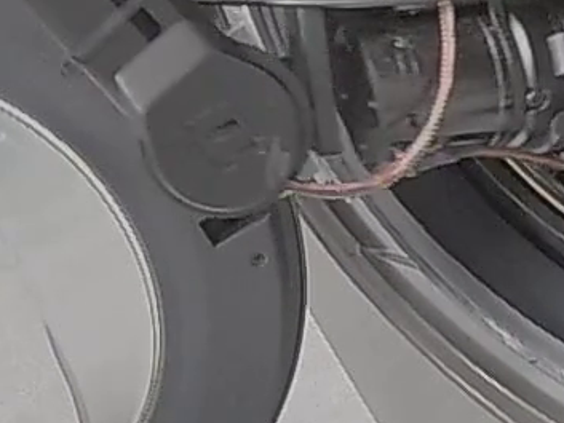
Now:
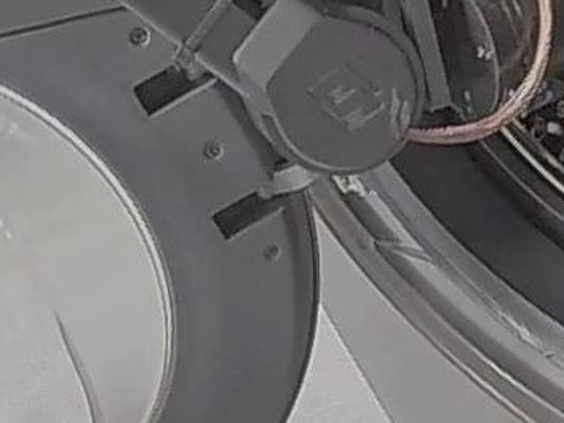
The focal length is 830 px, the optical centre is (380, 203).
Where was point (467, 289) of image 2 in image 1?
[452, 295]
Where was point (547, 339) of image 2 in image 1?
[534, 346]
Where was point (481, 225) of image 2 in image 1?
[469, 235]
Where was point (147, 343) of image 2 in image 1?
[135, 350]
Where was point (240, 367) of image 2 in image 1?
[228, 373]
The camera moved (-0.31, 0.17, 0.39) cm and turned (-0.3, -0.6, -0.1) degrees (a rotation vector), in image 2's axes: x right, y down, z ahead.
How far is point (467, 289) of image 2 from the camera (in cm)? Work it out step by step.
In image 1: (452, 295)
Lens distortion: small
Corrected for the turn = (452, 295) rotated by (0.3, 0.6, 0.1) degrees = (461, 291)
Disparity in x = 461 - 467 = -6 px, too small to triangulate
Estimated depth ≈ 42.8 cm
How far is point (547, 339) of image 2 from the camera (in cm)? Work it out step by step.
In image 1: (534, 346)
Lens distortion: small
Corrected for the turn = (534, 346) rotated by (0.3, 0.6, 0.1) degrees = (543, 342)
Disparity in x = 543 - 547 = -4 px, too small to triangulate
Estimated depth ≈ 40.5 cm
